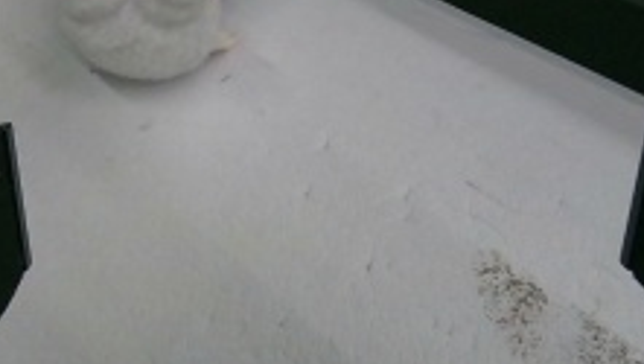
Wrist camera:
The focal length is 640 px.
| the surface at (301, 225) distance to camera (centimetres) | 17.7 |
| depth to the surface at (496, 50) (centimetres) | 23.1 |
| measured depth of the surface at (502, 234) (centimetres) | 18.3 |
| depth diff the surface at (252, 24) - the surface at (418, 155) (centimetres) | 3.0 |
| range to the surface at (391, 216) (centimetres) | 18.2 |
